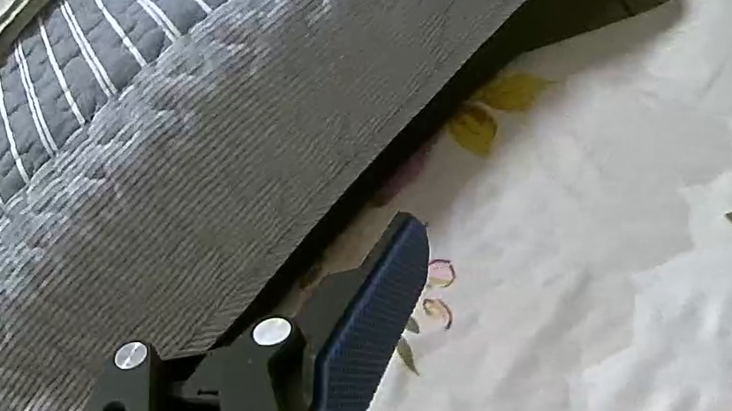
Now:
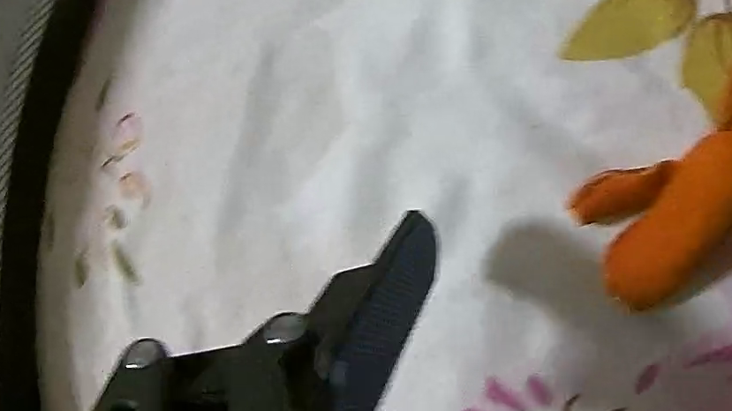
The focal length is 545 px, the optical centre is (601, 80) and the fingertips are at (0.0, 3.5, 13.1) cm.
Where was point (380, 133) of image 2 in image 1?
[652, 356]
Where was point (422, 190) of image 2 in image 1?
[670, 394]
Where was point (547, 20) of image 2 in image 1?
out of view
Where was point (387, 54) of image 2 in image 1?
[669, 313]
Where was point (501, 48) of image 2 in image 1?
out of view
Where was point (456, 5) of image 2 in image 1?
[716, 301]
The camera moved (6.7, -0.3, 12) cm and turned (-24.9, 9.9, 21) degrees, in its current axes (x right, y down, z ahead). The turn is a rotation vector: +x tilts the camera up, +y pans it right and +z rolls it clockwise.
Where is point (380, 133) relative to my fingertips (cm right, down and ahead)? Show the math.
In image 1: (652, 356)
Lens distortion: too large to triangulate
Depth ~ 14.2 cm
Right of the camera ~ -6.2 cm
Down from the camera ~ 1.5 cm
From the fingertips = (right, down, depth) - fingertips = (-6.2, 1.5, 14.2) - (0.0, 3.5, 13.1) = (-6.2, -2.0, 1.1) cm
Would the fingertips close on that exact spot? no
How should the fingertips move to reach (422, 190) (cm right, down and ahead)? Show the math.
In image 1: (670, 394)
Lens distortion: too large to triangulate
Depth ~ 13.7 cm
Right of the camera ~ -4.8 cm
Down from the camera ~ 2.9 cm
From the fingertips = (right, down, depth) - fingertips = (-4.8, 2.9, 13.7) - (0.0, 3.5, 13.1) = (-4.8, -0.6, 0.6) cm
Would the fingertips close on that exact spot? maybe
